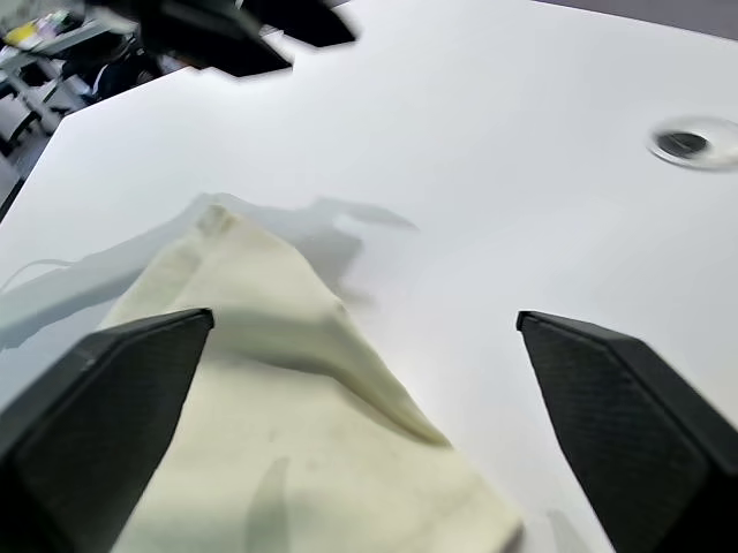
Prompt: Which is closest to the camera between pixel [400, 225] and pixel [170, 351]?
Response: Pixel [170, 351].

Prompt: Which is closest to the camera between pixel [441, 216] and pixel [600, 509]?
Response: Pixel [600, 509].

Prompt: Which is closest to the camera between pixel [575, 402] and pixel [427, 327]?
Response: Pixel [575, 402].

Prompt: Find the distance between pixel [467, 286] and the camera. In centimeters, please. Say it as you would aloud.
Response: Nineteen centimetres.

Prompt: Measure how far pixel [575, 402] and pixel [600, 509] are from each other. In centimeters, please. Say it as you would aloud.
Response: Two centimetres.

